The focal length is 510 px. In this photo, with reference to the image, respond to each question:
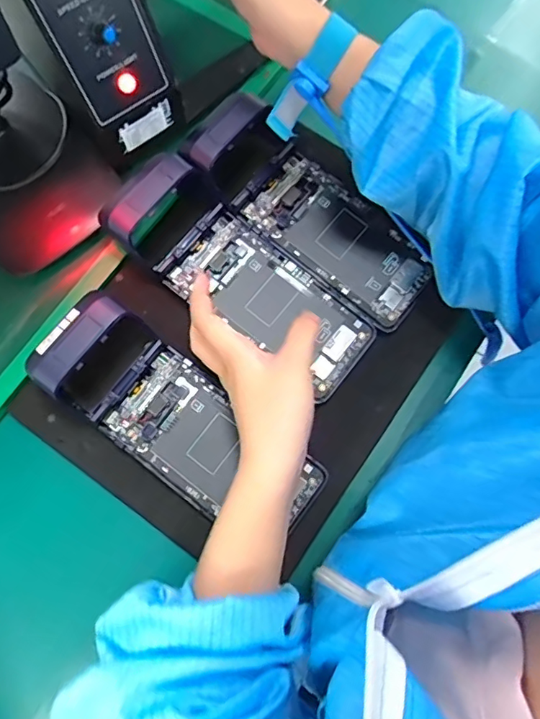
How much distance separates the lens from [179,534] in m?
0.378

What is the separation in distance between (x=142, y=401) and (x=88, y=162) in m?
0.206

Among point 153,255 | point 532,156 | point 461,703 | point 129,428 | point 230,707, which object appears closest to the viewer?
point 461,703

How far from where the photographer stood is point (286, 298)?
0.407m

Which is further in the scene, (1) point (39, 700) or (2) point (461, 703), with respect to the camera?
(1) point (39, 700)

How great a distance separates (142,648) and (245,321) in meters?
0.231

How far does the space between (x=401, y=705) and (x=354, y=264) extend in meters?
0.310

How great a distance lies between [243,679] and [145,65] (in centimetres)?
40.8

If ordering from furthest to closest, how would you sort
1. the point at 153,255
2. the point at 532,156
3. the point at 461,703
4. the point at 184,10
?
the point at 184,10 > the point at 153,255 > the point at 532,156 > the point at 461,703

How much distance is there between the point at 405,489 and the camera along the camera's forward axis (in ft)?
1.011

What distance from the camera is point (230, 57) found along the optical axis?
45.8cm

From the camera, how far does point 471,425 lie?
295 mm

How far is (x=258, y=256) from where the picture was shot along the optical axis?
0.414 meters

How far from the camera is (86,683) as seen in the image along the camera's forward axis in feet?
0.993

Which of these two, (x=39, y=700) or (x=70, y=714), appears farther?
(x=39, y=700)

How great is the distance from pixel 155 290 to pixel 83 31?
7.14 inches

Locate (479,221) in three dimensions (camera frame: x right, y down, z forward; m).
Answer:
(0.133, -0.087, 0.323)

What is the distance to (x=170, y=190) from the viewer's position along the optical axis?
1.254 ft

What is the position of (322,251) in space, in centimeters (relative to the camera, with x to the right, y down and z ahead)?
(4.3, -8.9, 42.0)

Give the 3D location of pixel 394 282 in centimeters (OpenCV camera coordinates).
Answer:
(10.1, -6.3, 41.4)

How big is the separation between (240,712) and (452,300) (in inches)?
11.78

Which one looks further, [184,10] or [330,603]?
[184,10]

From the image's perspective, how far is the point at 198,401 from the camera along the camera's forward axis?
38.5 centimetres
